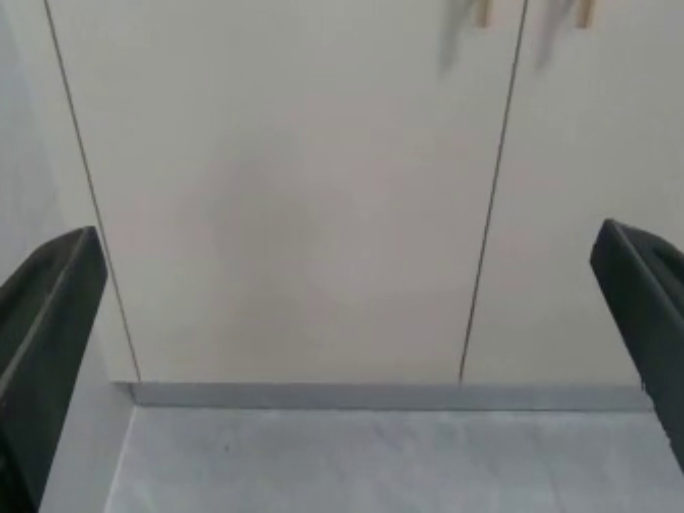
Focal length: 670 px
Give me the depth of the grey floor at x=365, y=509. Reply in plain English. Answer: The grey floor at x=365, y=509 sits about 80.7 cm away.
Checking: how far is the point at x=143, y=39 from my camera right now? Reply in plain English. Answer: The camera is 56.8 cm from the point at x=143, y=39.
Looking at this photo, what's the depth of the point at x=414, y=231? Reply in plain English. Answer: Maybe 69.5 cm.
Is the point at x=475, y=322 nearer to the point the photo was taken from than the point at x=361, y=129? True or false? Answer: False
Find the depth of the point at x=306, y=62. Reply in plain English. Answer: Looks like 58.5 cm.
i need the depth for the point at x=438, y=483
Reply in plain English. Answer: Around 84.0 cm.
